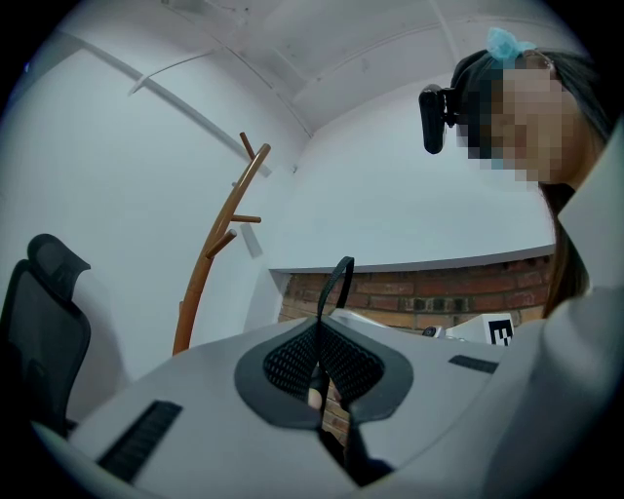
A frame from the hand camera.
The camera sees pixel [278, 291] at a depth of 86.3 centimetres.
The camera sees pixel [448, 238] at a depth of 32.4 centimetres.
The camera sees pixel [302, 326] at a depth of 9.1 centimetres.
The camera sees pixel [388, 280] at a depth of 53.0 centimetres.
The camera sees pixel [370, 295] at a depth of 55.6 centimetres.
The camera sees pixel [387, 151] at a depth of 60.2 centimetres.
